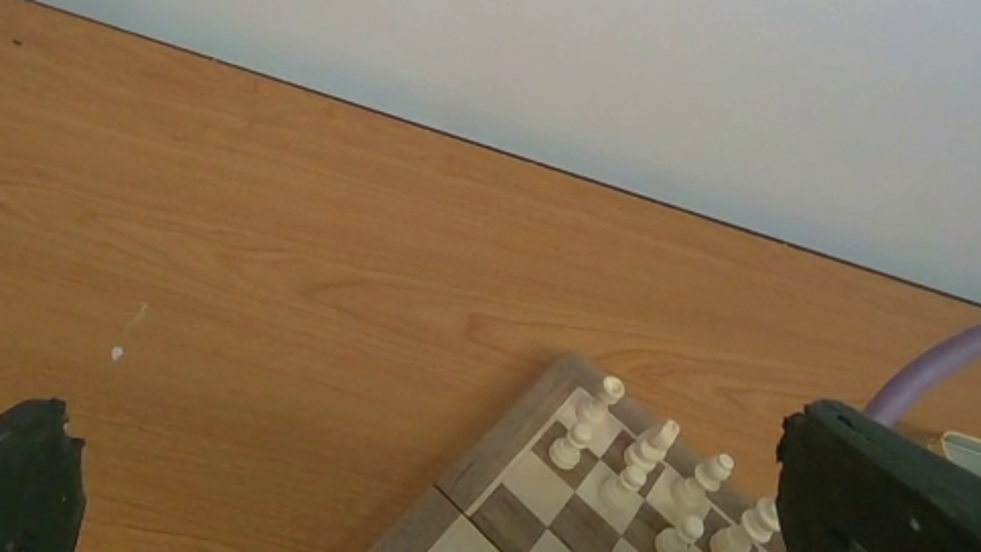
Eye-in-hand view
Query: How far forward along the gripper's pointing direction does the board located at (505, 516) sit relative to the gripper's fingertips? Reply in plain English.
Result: Still 210 mm.
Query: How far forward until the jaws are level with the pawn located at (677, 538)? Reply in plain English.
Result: About 212 mm.
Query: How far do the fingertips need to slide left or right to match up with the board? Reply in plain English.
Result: For the board: 38 mm to the right.
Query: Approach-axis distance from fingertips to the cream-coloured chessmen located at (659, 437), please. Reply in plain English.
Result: Around 251 mm forward.
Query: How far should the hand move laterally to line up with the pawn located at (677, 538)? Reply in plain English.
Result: Probably 126 mm to the right.
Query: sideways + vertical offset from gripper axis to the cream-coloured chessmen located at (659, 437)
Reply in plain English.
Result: You'd move 123 mm to the right and 237 mm down.
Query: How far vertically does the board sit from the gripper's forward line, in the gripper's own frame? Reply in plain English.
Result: Offset is 249 mm down.
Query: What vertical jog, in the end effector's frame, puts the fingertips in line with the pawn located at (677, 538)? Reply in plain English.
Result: Shift 266 mm down to line up.
